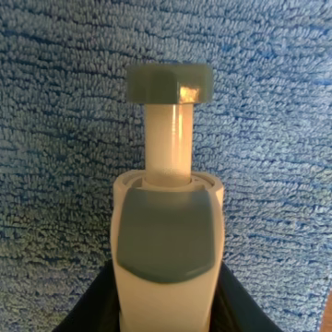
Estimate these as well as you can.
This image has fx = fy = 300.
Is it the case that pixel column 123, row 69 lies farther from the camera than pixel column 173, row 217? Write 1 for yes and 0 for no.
1
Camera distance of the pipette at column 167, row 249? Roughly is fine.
approx. 0.07 m
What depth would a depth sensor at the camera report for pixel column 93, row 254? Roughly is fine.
approx. 0.11 m
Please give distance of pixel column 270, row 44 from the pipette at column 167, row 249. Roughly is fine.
approx. 0.07 m
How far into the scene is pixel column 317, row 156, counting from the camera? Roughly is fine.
approx. 0.11 m
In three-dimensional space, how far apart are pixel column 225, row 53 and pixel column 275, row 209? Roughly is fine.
approx. 0.06 m
